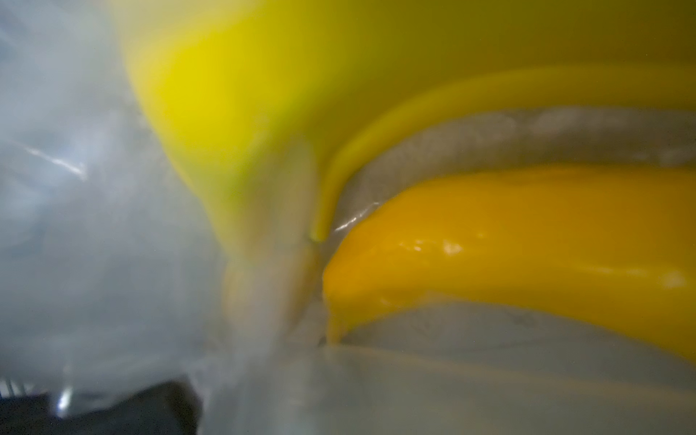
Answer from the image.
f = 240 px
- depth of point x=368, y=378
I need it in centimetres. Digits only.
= 9.6
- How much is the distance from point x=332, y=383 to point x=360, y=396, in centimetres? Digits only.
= 3.3
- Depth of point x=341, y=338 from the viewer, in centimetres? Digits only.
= 10.6
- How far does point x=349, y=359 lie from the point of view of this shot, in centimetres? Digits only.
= 7.8
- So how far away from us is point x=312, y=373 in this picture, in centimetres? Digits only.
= 10.2
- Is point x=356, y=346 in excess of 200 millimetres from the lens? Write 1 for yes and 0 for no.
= 0
